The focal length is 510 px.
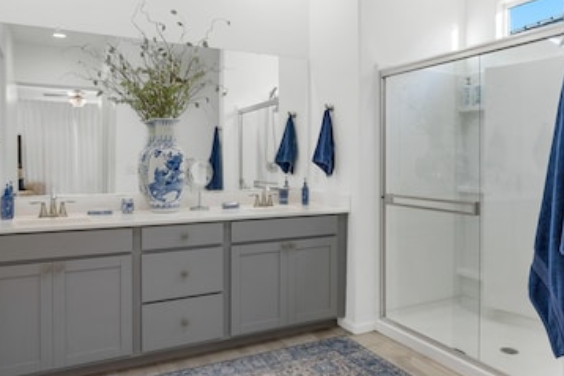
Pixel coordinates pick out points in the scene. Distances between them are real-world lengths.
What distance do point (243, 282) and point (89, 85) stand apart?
1.57 metres

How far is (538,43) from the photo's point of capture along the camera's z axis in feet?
7.44

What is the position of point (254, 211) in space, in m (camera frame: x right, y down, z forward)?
(-0.16, 0.15, 3.38)

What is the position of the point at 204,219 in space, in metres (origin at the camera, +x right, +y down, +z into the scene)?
(-0.44, 0.18, 3.11)

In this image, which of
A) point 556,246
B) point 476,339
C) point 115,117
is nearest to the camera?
point 556,246

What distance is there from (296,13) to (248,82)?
2.28 ft

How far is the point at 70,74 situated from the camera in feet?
11.0

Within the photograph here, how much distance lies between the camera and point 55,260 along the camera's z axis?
2.81 m

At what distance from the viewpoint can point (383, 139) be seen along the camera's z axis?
11.2 ft

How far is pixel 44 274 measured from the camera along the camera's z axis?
2.79 metres

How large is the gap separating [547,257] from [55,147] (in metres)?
2.83

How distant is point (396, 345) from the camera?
320 cm

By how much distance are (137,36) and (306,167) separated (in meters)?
1.48

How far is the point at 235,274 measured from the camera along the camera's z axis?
10.6ft

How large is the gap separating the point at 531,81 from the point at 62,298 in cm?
264

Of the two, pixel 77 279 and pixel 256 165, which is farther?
pixel 256 165

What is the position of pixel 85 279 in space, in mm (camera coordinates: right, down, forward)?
(-1008, 475, 2877)

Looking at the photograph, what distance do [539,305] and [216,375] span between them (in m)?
1.75

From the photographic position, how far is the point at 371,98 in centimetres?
340

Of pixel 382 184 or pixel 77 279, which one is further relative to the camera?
pixel 382 184

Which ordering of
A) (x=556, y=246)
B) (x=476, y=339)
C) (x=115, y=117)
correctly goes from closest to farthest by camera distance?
(x=556, y=246)
(x=476, y=339)
(x=115, y=117)

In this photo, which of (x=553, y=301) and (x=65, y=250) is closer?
(x=553, y=301)

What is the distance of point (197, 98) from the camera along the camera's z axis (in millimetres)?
3645
